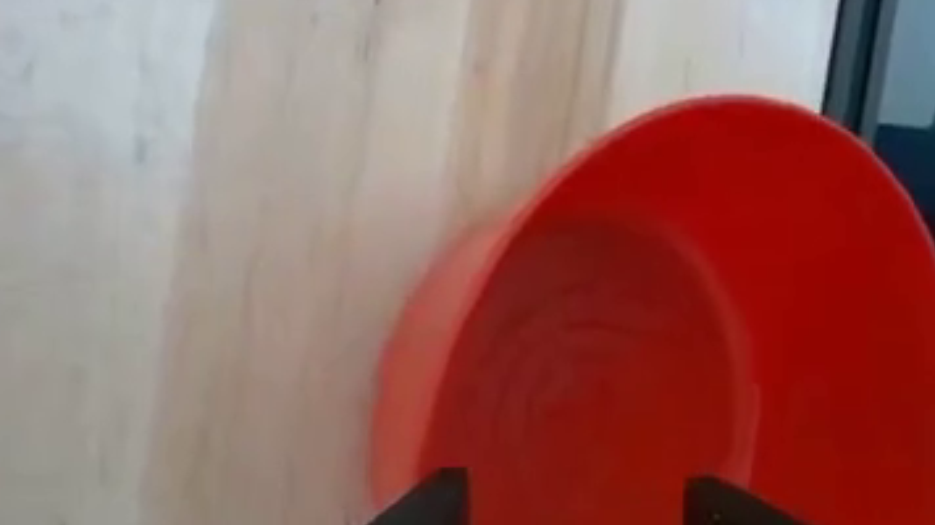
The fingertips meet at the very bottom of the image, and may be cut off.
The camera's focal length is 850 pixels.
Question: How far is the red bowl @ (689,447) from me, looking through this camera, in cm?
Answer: 19.4 centimeters

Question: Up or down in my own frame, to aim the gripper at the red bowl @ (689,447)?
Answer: Down

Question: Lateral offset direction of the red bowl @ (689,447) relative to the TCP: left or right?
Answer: Right

